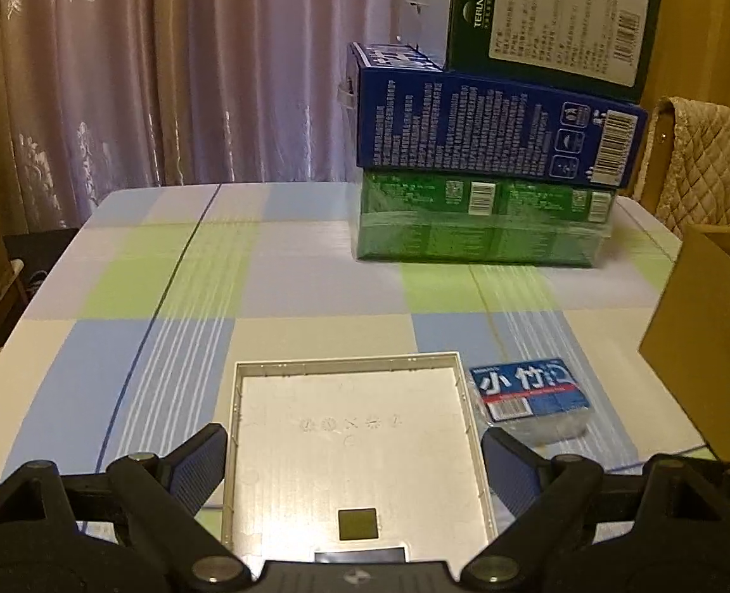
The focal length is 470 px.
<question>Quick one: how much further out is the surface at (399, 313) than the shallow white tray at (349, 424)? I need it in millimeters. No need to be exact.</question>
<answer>239 mm.</answer>
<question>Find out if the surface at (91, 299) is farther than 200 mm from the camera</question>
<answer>Yes.</answer>
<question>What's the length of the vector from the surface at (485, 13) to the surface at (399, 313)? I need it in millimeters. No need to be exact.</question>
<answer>263 mm.</answer>
